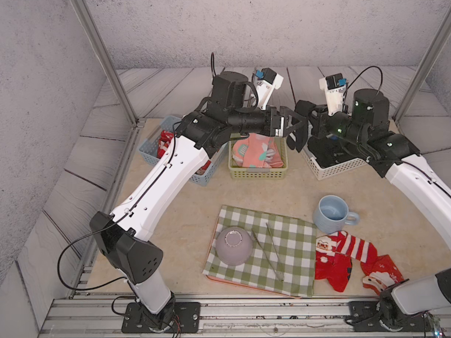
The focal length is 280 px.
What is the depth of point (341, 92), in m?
0.63
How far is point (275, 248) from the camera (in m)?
0.86
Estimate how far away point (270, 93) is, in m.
0.61
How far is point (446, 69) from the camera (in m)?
0.97
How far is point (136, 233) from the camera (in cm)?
42.8
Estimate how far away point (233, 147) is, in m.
1.05
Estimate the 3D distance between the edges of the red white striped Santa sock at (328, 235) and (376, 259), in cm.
15.5
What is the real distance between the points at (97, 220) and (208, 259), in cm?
46.9
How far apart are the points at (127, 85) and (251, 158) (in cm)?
59.0
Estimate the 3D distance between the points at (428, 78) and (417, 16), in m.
0.25
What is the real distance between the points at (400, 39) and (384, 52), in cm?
6.5
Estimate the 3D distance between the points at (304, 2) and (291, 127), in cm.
51.6
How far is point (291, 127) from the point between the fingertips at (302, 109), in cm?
15.3
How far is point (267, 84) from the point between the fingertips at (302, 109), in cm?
17.5
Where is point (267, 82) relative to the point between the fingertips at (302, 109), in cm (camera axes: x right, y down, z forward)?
-10.2, -4.3, -14.2
